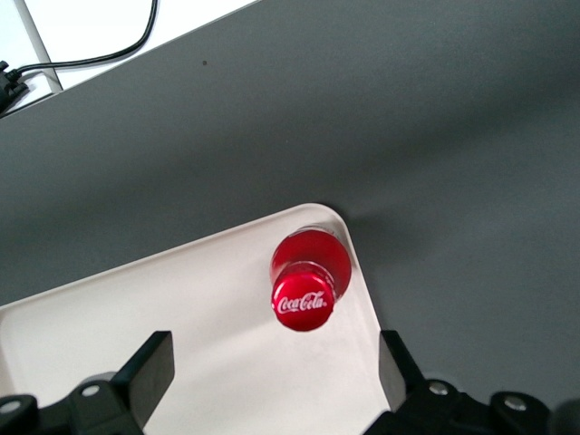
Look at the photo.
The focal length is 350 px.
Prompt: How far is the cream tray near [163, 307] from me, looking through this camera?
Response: 329 millimetres

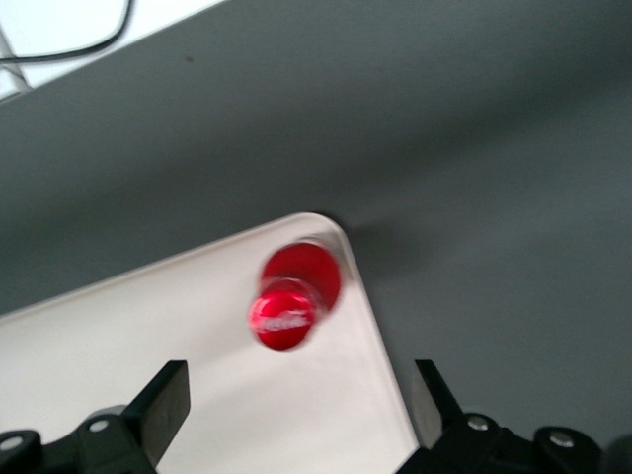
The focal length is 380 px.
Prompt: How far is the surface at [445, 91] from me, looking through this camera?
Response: 323 millimetres

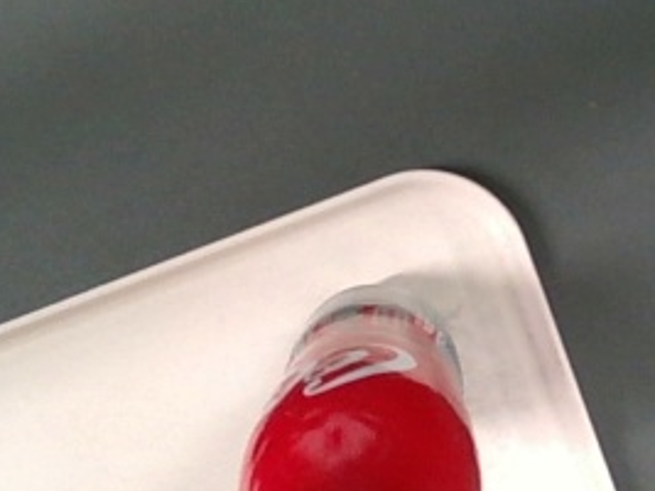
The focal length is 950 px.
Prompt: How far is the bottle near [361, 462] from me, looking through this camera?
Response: 158 millimetres

